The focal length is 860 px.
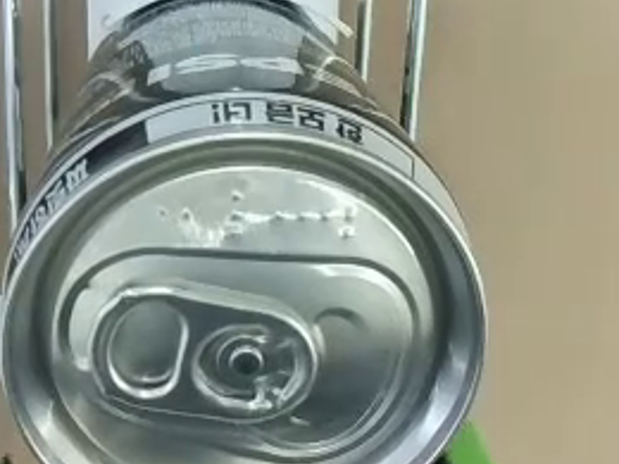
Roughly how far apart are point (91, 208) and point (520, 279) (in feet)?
0.665

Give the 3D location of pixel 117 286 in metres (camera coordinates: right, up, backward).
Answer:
(-0.020, -0.006, -0.089)

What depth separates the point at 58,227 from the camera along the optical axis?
85mm

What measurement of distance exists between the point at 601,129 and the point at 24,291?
20.4 centimetres

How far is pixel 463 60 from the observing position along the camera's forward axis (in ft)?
0.775

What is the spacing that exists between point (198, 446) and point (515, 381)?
20.5 centimetres

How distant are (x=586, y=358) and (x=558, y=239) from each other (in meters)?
0.048

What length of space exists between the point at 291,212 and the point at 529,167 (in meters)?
0.179

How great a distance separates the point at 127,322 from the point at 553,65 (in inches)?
7.26

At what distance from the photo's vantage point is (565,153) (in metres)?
0.252

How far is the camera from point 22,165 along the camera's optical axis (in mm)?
226

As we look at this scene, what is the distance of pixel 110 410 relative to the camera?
94mm

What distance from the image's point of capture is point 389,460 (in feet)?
0.325

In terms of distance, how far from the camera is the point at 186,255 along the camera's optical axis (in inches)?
3.47

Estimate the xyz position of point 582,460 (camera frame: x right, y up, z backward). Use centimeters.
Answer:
(10.2, -8.4, -30.2)

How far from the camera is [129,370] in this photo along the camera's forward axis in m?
0.092

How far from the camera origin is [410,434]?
0.321 feet

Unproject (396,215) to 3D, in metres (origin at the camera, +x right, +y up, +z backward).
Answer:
(0.009, 0.002, -0.088)
